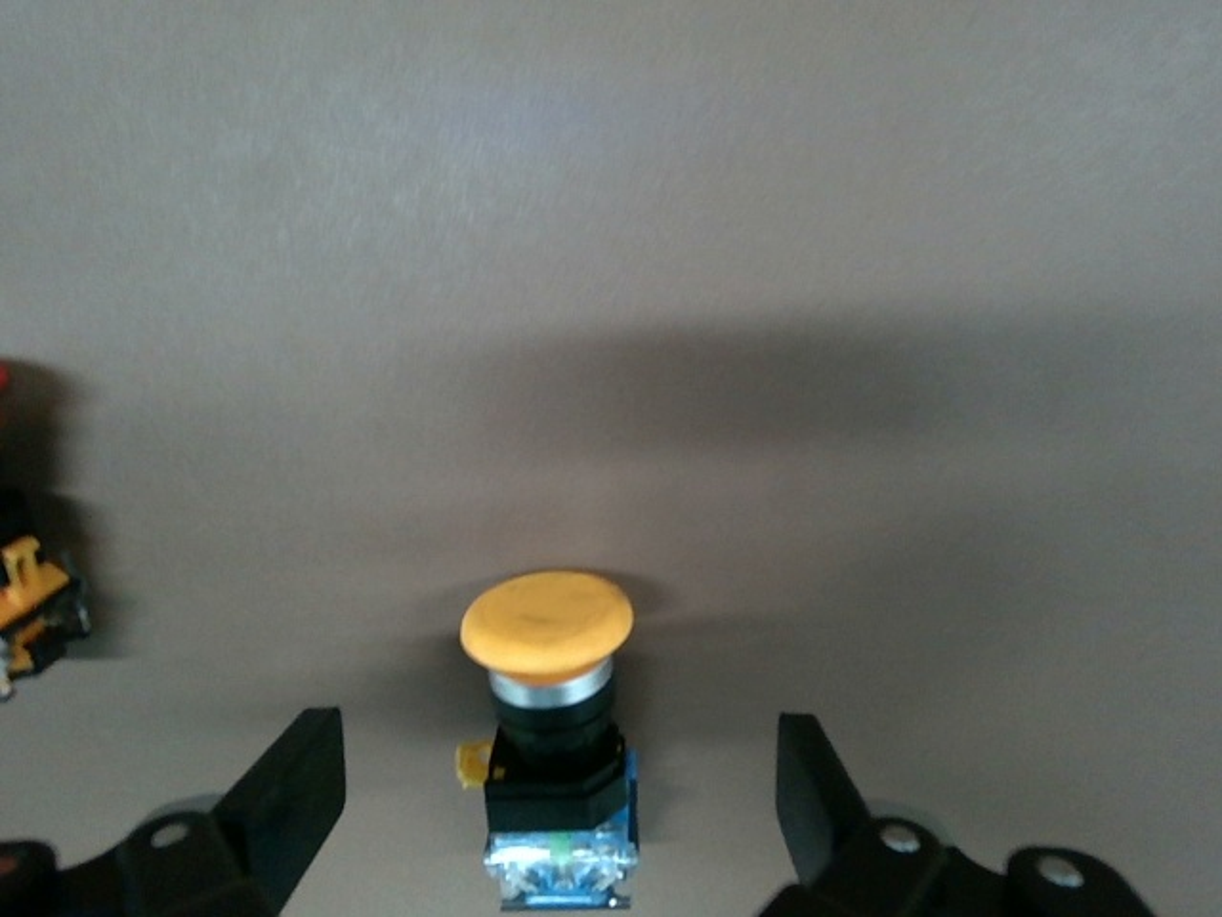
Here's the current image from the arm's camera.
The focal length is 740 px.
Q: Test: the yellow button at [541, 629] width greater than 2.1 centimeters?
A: Yes.
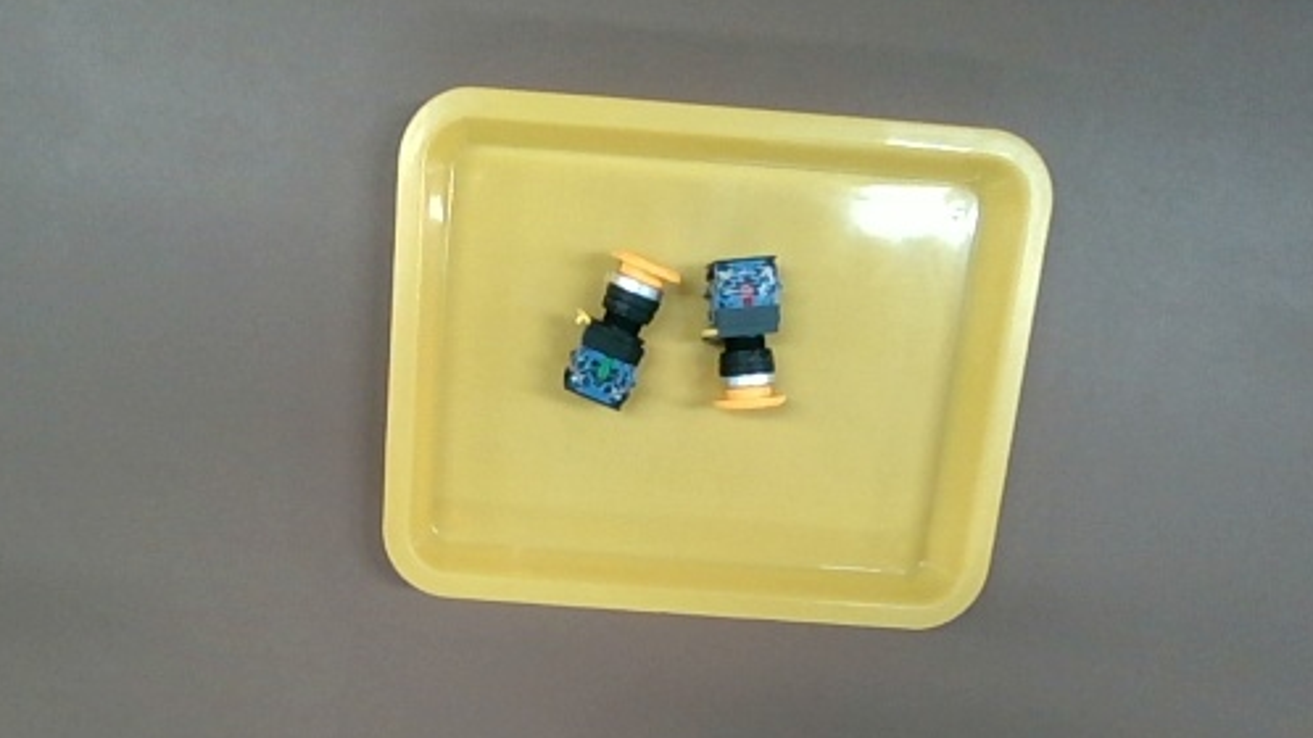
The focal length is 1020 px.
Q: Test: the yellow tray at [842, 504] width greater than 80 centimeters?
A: No.
